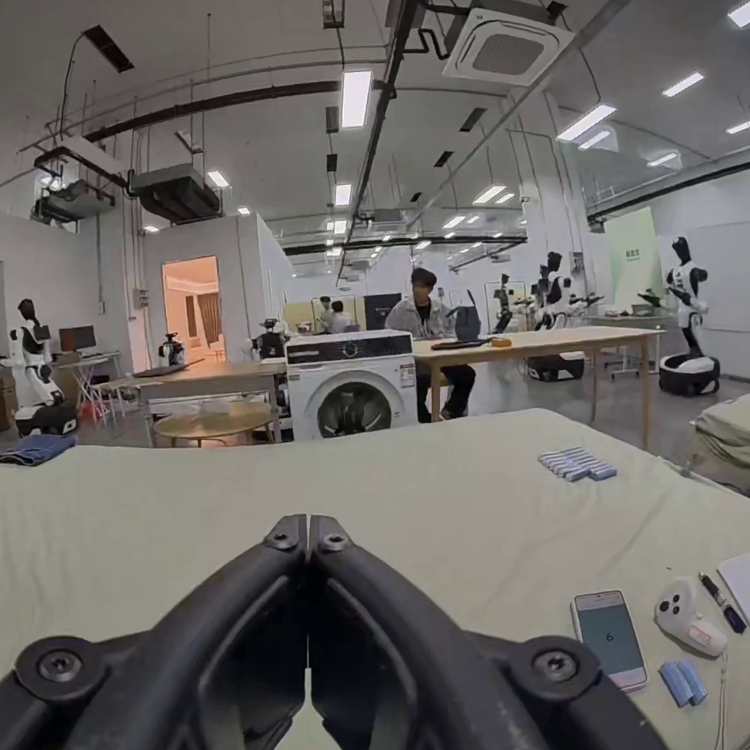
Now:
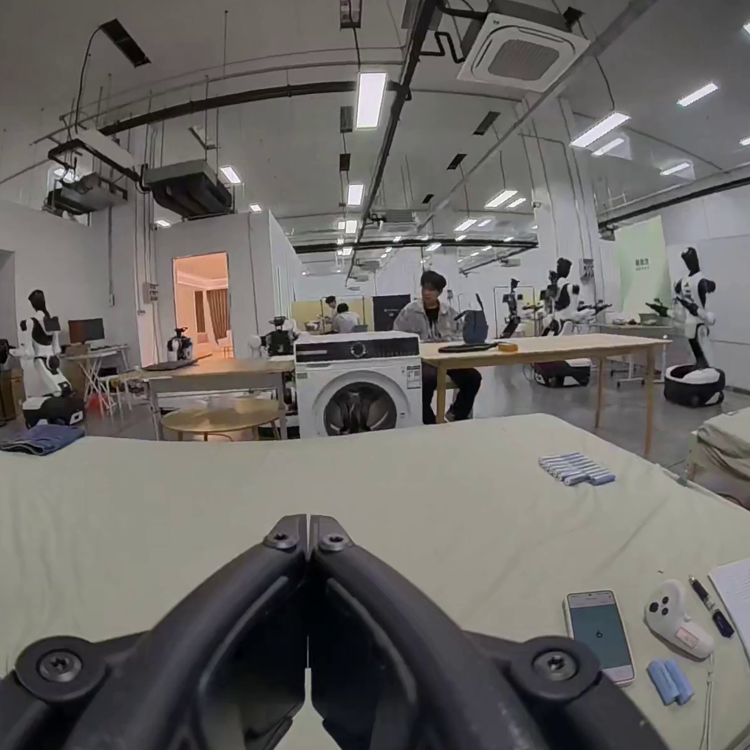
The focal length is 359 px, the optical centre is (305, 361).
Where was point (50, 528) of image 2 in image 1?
[41, 541]
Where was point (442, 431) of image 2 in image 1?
[439, 429]
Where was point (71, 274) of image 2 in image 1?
[61, 283]
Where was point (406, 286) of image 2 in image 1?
[397, 285]
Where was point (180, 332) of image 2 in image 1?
[171, 337]
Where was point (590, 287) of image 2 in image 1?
[581, 280]
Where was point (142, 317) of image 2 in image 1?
[133, 324]
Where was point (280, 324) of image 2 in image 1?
[271, 327]
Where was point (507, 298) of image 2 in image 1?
[499, 293]
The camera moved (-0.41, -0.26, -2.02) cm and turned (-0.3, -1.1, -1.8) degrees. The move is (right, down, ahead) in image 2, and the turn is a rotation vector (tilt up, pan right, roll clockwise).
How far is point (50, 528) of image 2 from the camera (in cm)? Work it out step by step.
In image 1: (41, 541)
Lens distortion: too large to triangulate
Estimated depth ≈ 57.4 cm
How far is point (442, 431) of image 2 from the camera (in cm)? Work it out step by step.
In image 1: (439, 429)
Lens distortion: small
With the camera's turn undone = (439, 429) rotated by (0.3, 1.1, 1.8) degrees = (445, 432)
Shift in x = 445 - 442 = 3 px, too small to triangulate
Estimated depth ≈ 108.5 cm
